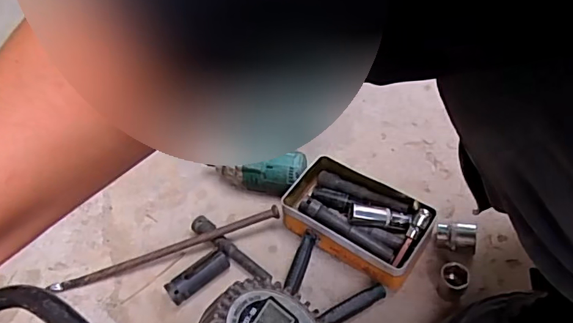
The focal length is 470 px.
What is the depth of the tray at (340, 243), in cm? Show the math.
Endpoints: (293, 184), (419, 257)
Physical span ≈ 19.0 cm
Span in the image = √((419 - 293)² + (257 - 184)²) = 146 px
Depth = focal length × physical span / span in the image = 470 × 19.0 / 146 = 61.2 cm
